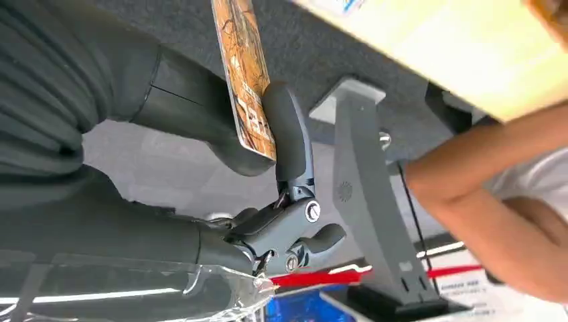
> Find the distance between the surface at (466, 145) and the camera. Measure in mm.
approximately 470 millimeters
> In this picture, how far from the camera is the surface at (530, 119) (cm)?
approximately 42.2 centimeters
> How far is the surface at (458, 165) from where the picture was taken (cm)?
approximately 47.2 centimeters
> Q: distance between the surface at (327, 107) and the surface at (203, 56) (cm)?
approximately 68.6 centimeters
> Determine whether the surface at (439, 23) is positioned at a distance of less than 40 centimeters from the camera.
yes
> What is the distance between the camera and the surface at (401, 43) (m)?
approximately 0.295 meters
